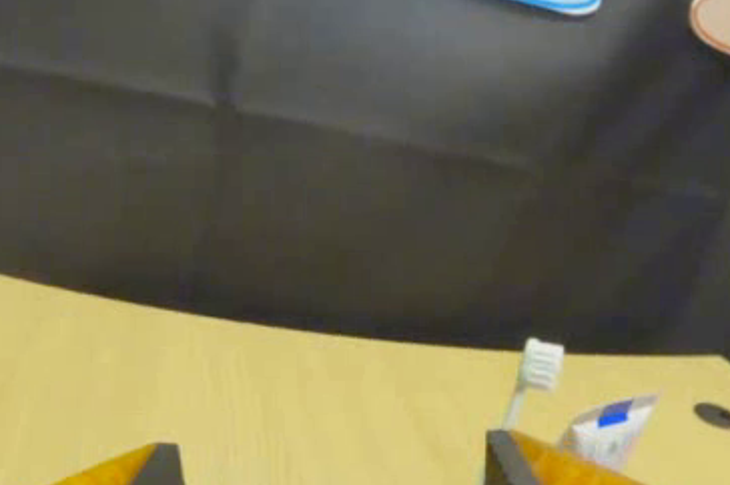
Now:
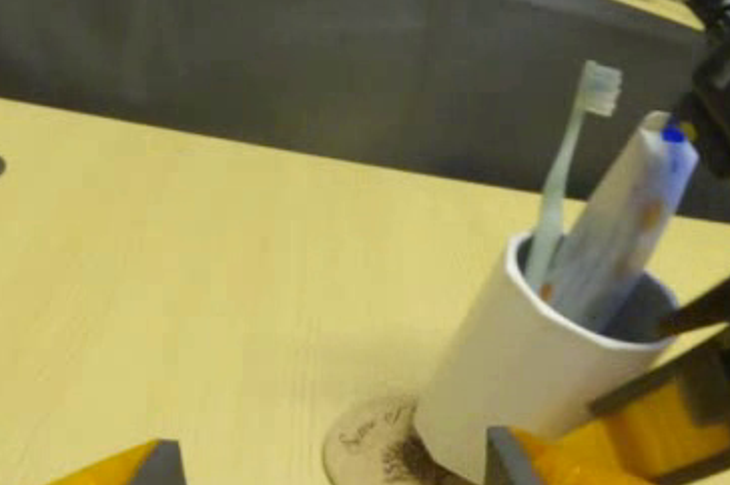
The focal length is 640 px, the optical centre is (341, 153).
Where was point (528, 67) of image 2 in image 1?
[322, 199]
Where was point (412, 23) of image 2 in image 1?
[201, 147]
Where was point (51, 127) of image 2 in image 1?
out of view
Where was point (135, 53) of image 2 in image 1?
out of view
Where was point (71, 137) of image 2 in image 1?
out of view
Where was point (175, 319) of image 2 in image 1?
out of view
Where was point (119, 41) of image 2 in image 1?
out of view
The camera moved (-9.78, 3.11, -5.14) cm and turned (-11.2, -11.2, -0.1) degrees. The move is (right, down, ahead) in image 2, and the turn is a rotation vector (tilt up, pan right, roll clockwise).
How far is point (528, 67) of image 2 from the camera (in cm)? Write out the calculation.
Match in image 1: (322, 199)
Lens distortion: too large to triangulate
Depth: about 73.3 cm
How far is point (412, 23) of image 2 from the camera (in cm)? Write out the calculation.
Match in image 1: (201, 147)
Lens distortion: too large to triangulate
Depth: about 71.8 cm
